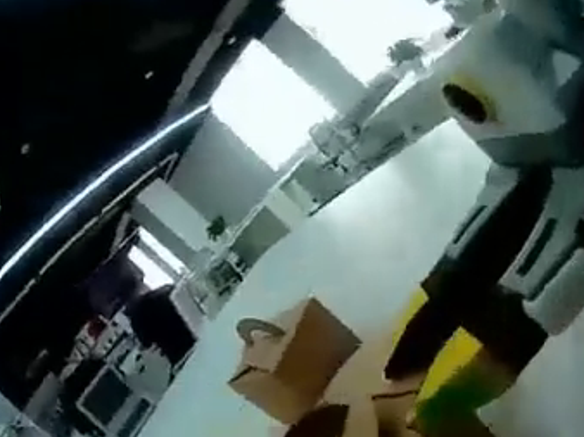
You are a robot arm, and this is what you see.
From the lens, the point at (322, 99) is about 4.787 metres away.
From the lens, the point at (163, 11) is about 2.802 metres away.
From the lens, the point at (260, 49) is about 4.691 metres away.
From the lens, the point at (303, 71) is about 4.671 metres away.
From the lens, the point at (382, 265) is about 0.502 metres away.
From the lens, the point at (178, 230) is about 5.757 metres away.
